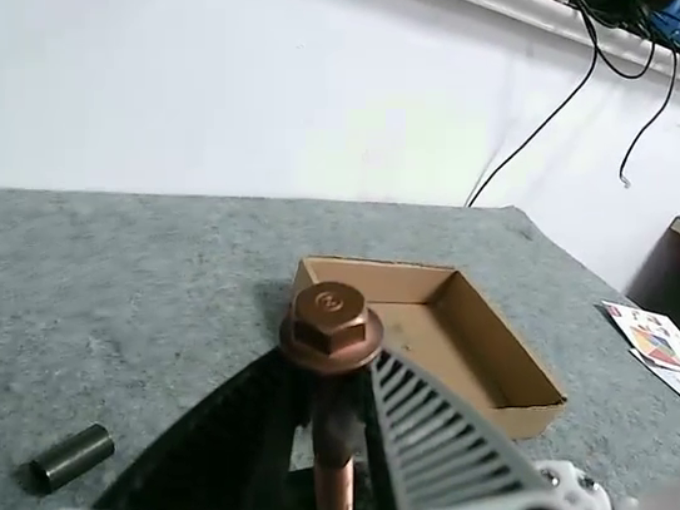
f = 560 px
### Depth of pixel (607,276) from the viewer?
1068 millimetres

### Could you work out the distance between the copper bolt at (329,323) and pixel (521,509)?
46 millimetres

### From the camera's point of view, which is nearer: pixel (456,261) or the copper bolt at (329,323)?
The copper bolt at (329,323)

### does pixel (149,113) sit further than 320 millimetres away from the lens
Yes

